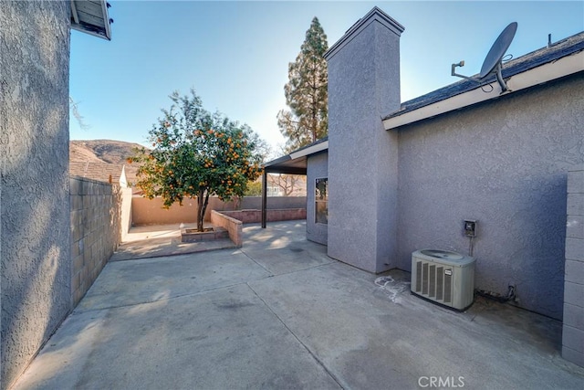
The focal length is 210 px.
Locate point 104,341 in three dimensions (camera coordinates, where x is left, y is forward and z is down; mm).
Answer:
(2111, 2352, 1644)

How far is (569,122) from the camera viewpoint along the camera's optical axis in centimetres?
272

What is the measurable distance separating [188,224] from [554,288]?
42.1 feet

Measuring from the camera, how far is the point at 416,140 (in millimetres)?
4449

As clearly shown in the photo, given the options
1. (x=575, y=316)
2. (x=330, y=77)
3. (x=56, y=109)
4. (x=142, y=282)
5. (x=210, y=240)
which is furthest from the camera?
(x=210, y=240)

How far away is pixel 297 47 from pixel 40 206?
1698 cm

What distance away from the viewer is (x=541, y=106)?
293cm

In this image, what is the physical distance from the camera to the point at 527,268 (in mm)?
3074

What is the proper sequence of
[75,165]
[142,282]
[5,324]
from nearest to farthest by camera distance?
[5,324]
[142,282]
[75,165]

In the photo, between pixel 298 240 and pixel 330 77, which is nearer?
pixel 330 77

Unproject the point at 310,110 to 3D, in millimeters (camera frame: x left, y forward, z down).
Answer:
(-1347, 15047, -6113)

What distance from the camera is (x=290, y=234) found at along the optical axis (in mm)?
8969

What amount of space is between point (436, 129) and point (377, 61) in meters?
1.87

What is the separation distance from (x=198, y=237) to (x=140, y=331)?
4.98 metres

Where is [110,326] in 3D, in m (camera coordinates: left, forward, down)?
(2.28, 2.63, 1.66)

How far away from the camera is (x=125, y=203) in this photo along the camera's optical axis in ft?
27.2

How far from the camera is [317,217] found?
24.2ft

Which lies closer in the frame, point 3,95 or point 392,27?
point 3,95

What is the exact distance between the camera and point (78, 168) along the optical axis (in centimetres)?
1287

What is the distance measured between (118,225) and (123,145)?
175 feet

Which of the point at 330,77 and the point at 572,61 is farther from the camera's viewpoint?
the point at 330,77

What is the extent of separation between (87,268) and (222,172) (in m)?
4.11

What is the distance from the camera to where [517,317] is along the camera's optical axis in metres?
2.90
